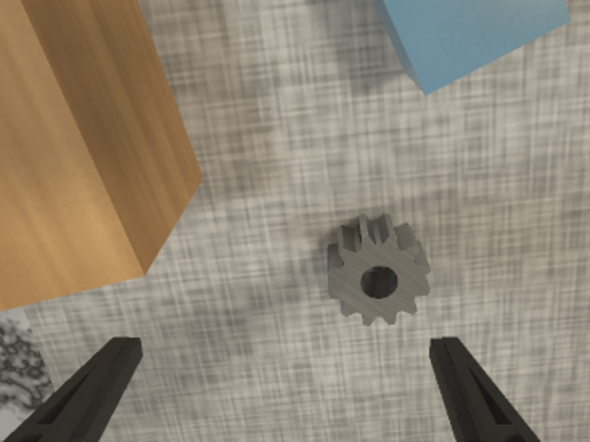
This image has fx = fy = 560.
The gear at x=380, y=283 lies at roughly 171 millimetres from the camera.
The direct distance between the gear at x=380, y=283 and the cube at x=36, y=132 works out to 105 millimetres.
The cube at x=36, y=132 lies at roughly 103 millimetres from the camera.
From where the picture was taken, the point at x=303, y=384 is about 197 millimetres away.
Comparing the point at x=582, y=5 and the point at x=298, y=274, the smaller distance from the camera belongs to the point at x=582, y=5.
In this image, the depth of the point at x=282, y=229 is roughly 174 millimetres.
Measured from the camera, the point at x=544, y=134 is 159 millimetres away.
